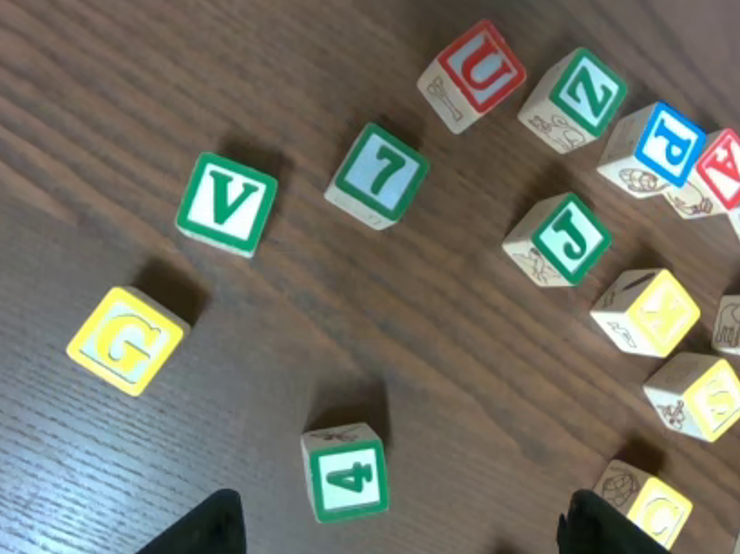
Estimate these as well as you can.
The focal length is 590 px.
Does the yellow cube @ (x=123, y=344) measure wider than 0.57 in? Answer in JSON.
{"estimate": true}
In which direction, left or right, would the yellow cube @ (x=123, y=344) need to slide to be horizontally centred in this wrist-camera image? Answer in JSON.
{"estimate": "right"}
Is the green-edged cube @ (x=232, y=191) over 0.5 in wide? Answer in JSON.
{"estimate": true}
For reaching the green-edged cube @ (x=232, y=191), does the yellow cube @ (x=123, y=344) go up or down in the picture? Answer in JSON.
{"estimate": "up"}
